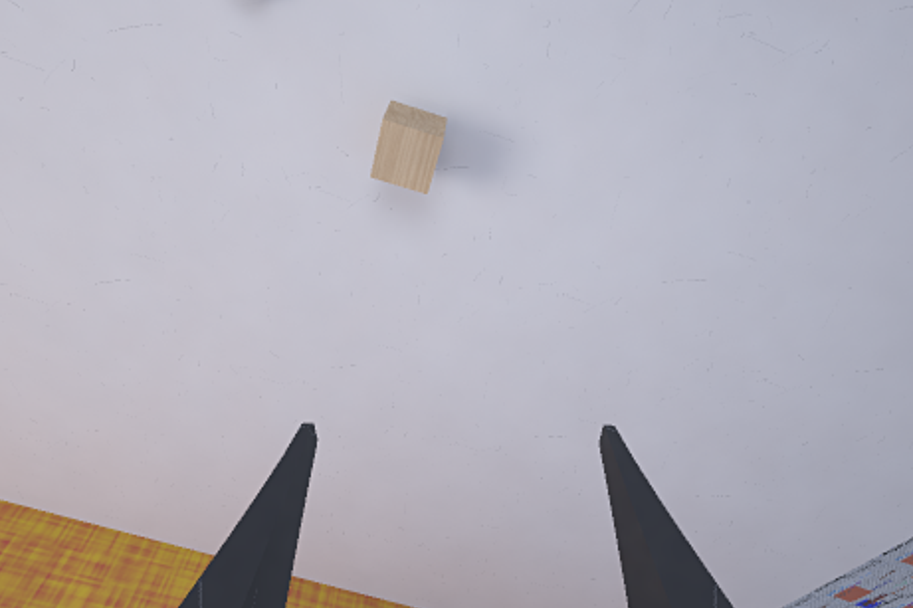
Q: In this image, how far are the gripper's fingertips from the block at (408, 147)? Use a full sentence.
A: Right now, the block at (408, 147) is 8 in from the gripper tips.
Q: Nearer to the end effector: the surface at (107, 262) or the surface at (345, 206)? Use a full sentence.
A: The hand is nearer to either the surface at (345, 206) or the surface at (107, 262), and that one is the surface at (345, 206).
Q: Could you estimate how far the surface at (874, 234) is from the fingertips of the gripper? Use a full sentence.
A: The distance from the fingertips to the surface at (874, 234) is 14 in.
